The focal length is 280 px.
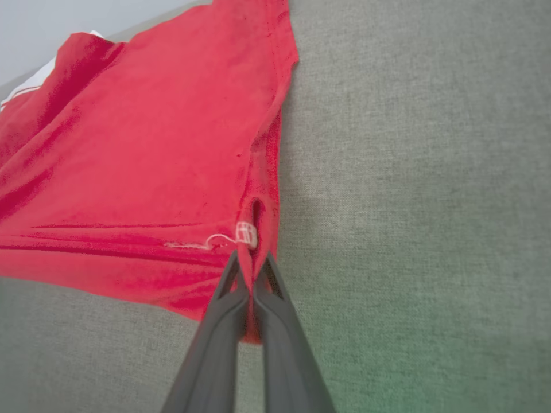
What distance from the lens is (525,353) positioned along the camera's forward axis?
0.115 m

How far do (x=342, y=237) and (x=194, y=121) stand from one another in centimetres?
13.1

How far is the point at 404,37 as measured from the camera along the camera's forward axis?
7.31 inches

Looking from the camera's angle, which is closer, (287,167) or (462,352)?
(462,352)

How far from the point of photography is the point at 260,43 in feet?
0.692

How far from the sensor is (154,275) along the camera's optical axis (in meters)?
0.156

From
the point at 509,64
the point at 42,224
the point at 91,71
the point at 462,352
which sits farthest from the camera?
the point at 91,71

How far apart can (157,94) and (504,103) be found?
0.756ft

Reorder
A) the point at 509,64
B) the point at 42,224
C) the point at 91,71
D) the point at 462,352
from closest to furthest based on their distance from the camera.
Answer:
the point at 462,352 < the point at 509,64 < the point at 42,224 < the point at 91,71

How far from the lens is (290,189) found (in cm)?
16.7

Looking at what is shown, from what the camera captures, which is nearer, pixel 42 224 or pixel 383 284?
pixel 383 284

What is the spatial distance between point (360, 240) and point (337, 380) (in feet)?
0.217

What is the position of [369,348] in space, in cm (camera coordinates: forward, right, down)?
(13.3, 4.3, 6.5)

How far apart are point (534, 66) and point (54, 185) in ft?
1.099

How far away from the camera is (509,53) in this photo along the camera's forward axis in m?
0.161

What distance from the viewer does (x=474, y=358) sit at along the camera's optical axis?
4.80 inches

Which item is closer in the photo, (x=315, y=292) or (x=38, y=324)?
(x=315, y=292)

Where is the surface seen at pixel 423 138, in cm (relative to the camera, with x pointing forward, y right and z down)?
(15.4, 7.7, -3.5)

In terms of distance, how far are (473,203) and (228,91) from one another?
161 mm

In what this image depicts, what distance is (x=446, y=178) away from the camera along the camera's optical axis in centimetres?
14.3

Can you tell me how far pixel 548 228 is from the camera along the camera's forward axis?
0.124m

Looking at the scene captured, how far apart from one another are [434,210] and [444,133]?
0.139 ft

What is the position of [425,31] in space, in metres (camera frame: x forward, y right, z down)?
(0.183, 0.094, -0.110)
